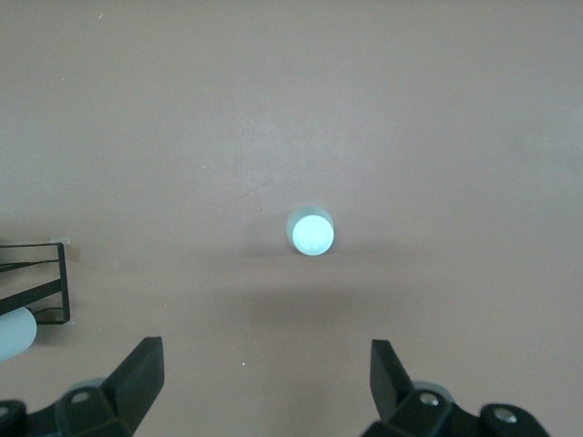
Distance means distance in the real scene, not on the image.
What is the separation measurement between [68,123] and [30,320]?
299mm

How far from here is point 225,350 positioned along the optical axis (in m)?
0.578

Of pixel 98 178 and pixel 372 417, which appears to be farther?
pixel 372 417

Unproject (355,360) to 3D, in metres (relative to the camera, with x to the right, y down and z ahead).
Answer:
(0.102, 0.232, 0.580)

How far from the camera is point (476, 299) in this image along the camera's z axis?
571 millimetres

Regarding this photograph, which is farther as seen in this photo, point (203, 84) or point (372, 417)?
point (372, 417)

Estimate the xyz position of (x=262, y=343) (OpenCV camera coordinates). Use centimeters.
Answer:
(-5.1, 20.3, 57.7)

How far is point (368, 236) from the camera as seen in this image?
56.2cm

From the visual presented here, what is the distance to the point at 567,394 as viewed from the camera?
0.585m

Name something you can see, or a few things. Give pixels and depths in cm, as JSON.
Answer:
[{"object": "table", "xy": [265, 383], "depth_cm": 58.3}]

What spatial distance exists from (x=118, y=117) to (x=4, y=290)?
0.339 metres

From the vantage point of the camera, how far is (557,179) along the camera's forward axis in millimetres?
553

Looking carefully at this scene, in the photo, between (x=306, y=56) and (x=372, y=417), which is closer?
(x=306, y=56)

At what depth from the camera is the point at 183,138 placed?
547mm

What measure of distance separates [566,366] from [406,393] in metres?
0.653

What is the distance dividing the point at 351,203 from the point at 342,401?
0.331 metres

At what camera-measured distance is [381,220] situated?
55.9cm

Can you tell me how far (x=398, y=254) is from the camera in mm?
564
